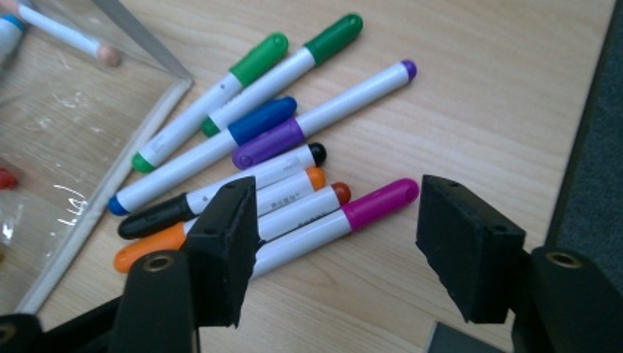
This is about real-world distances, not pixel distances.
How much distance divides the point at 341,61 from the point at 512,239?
189mm

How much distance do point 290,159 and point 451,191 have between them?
0.12m

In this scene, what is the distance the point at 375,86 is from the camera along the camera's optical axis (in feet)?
0.69

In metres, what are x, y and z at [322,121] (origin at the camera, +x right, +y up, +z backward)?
(0.008, 0.036, -0.207)

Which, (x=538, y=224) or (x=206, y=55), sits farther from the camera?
(x=206, y=55)

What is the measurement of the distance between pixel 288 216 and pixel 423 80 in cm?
13.3

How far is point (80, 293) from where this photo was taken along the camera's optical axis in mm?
197

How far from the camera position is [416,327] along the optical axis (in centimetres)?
18.0

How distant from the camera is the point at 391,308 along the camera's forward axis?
184mm

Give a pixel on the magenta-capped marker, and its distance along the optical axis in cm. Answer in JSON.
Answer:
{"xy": [378, 202], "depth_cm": 18.5}

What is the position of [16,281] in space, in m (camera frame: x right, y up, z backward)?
(-0.186, -0.067, -0.201)

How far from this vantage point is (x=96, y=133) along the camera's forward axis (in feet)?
0.74

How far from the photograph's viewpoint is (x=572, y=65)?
0.22 metres

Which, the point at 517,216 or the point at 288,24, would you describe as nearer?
the point at 517,216

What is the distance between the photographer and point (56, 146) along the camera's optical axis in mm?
225

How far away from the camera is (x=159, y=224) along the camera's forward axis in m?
0.19

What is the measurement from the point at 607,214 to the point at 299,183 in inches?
36.80

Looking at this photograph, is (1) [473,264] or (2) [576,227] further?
(2) [576,227]
